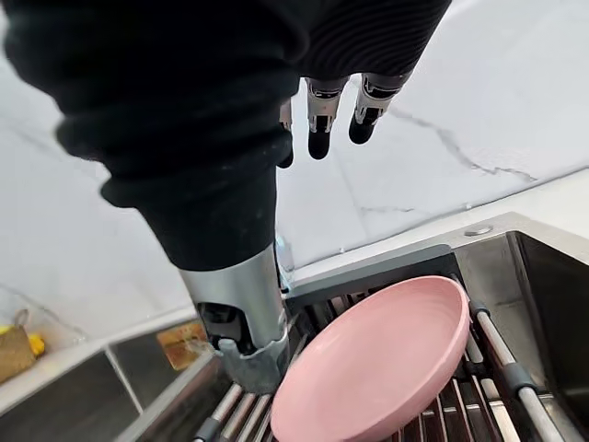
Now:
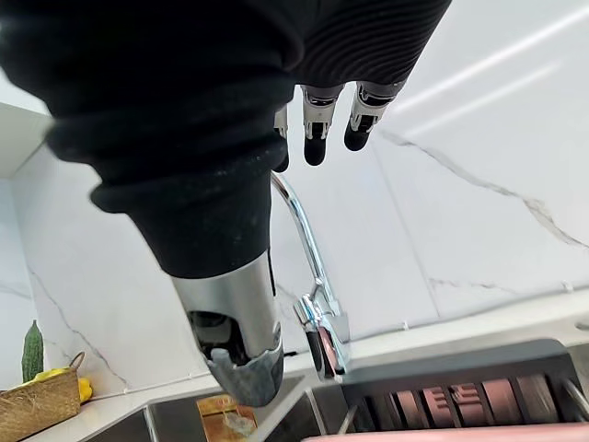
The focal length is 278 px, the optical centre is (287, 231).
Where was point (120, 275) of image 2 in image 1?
[52, 227]
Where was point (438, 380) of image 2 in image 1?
[360, 285]
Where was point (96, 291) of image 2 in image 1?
[27, 246]
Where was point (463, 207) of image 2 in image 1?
[390, 140]
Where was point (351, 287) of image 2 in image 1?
[294, 220]
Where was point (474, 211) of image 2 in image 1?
[399, 144]
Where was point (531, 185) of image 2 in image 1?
[446, 118]
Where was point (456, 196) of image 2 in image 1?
[384, 130]
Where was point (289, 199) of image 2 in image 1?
hidden
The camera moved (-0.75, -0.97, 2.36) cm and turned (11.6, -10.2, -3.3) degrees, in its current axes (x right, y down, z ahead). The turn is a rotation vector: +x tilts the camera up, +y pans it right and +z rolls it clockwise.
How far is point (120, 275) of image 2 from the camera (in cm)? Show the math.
Same point in image 1: (52, 227)
Lens distortion: small
Corrected for the turn = (52, 227) rotated by (-11.6, 10.2, 3.3) degrees = (123, 270)
Disparity in y = 270 - 275 = -5 px, too small to triangulate
Depth ~ 73.8 cm
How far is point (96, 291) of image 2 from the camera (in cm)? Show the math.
Same point in image 1: (27, 246)
Lens distortion: small
Corrected for the turn = (27, 246) rotated by (-11.6, 10.2, 3.3) degrees = (101, 286)
Disparity in x = 101 - 96 = 5 px, too small to triangulate
Depth ~ 78.4 cm
